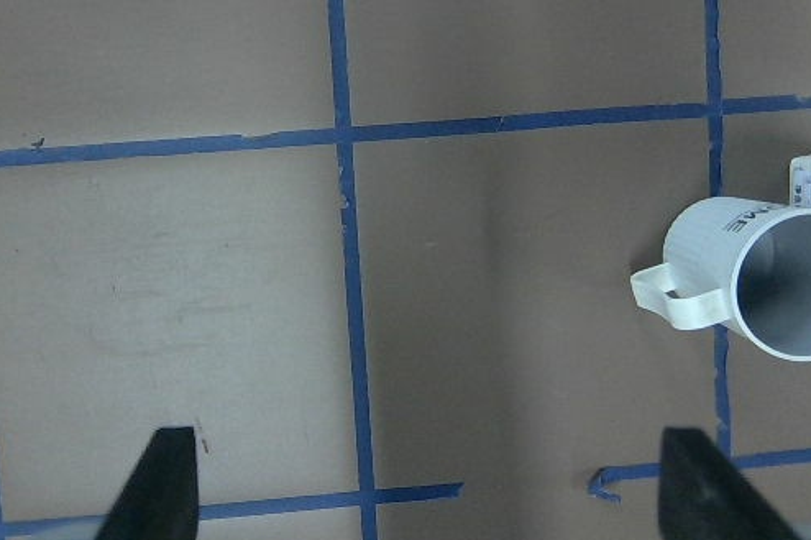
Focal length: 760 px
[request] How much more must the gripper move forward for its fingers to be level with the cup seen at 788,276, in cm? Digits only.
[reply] 30.7
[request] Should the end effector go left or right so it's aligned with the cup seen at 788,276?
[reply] right
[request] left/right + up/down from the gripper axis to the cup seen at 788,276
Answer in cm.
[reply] right by 24.6 / down by 4.0
